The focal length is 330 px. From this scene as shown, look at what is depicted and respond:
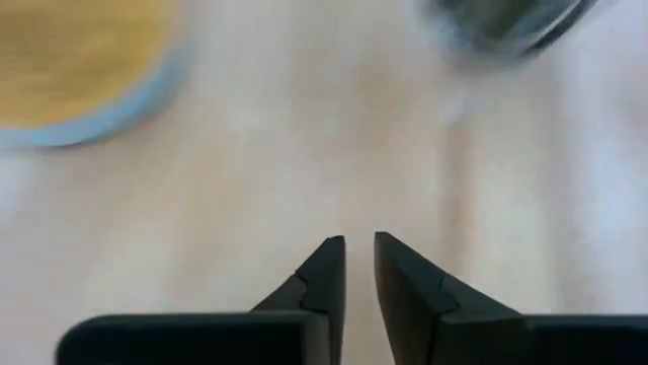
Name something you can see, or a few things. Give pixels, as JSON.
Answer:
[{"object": "disc", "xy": [506, 20]}]

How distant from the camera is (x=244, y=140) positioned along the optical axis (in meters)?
0.142

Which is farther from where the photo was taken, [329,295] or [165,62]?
[165,62]

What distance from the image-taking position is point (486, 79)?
166mm

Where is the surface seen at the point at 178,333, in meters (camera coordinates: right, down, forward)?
(-0.016, 0.016, 0.036)

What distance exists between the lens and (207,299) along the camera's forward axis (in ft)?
0.381

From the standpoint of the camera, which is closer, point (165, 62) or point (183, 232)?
point (183, 232)

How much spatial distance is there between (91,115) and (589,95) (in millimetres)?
238

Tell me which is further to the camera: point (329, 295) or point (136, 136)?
point (136, 136)

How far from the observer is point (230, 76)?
156mm

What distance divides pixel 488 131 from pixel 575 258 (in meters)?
0.065

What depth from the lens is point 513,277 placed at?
0.128 metres

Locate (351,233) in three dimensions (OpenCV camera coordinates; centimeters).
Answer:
(1.0, 1.9, 13.0)

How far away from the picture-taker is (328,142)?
0.145 metres

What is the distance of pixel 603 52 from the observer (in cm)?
18.4

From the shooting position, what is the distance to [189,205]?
12.9 centimetres

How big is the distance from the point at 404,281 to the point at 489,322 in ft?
0.105

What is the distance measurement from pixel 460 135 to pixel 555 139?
0.157 feet
